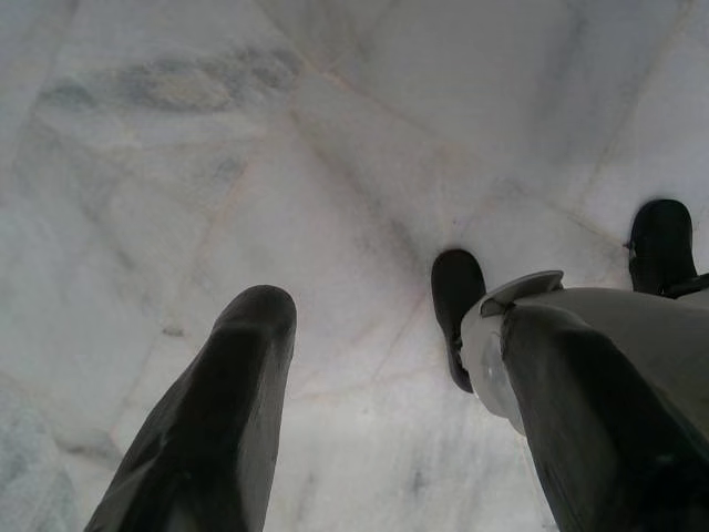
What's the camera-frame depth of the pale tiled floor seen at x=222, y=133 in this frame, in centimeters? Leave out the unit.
63.9
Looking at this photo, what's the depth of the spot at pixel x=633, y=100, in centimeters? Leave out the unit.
59.3
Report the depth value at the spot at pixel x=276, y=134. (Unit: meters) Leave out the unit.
0.633
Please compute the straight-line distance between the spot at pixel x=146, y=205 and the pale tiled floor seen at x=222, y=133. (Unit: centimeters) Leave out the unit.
15.6
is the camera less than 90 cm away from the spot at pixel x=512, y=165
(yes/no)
Yes.
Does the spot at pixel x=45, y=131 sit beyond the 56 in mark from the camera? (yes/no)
No.
